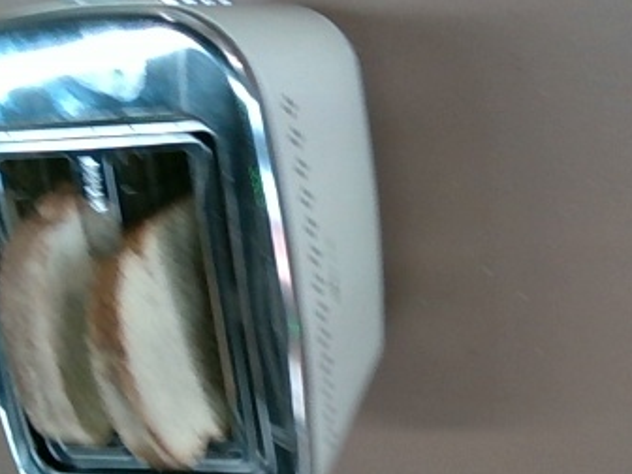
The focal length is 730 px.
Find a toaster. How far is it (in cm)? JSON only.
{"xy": [126, 102], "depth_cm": 27.9}
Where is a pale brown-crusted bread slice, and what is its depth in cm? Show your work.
Pixel: (155, 363)
Opposite edges: (134, 229), (174, 468)
Span in pixels = sqrt((174 - 134)^2 + (468 - 229)^2) = 242 px
True span ≈ 10.0 cm
Depth = focal length * true span / span in pixels = 730 * 10.0 / 242 = 30.2 cm
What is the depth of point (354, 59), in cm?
42.4
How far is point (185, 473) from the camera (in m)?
0.33
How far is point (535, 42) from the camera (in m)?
0.42
